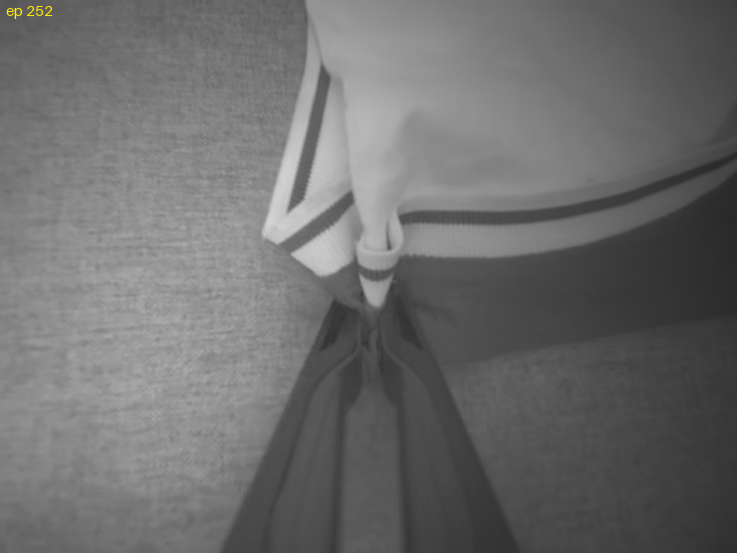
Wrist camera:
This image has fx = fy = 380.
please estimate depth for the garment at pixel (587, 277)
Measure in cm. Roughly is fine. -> 10 cm
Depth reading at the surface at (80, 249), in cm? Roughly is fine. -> 9 cm
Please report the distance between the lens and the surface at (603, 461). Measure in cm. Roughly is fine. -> 10 cm
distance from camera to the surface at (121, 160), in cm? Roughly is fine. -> 10 cm
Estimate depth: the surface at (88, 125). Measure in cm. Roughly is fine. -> 10 cm
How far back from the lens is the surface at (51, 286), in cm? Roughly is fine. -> 9 cm
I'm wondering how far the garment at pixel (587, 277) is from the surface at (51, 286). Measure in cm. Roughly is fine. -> 13 cm
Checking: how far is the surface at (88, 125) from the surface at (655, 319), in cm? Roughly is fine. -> 16 cm
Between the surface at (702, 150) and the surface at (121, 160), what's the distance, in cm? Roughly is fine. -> 16 cm
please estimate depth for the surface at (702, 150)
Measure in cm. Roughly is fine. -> 10 cm
